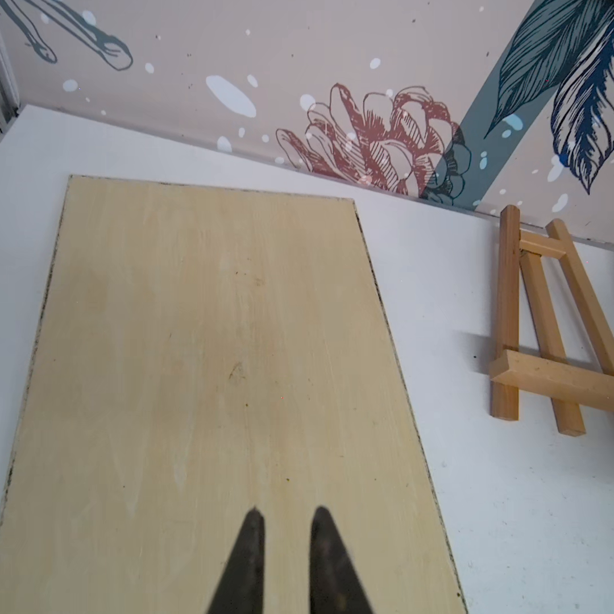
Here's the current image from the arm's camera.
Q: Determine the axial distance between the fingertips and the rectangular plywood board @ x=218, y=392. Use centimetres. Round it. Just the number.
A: 18
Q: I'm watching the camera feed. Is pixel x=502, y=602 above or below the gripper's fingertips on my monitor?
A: below
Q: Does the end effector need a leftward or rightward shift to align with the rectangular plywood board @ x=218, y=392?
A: left
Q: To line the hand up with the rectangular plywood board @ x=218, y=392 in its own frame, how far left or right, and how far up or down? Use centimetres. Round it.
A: left: 5 / down: 10
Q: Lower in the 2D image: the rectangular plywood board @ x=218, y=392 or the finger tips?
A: the finger tips
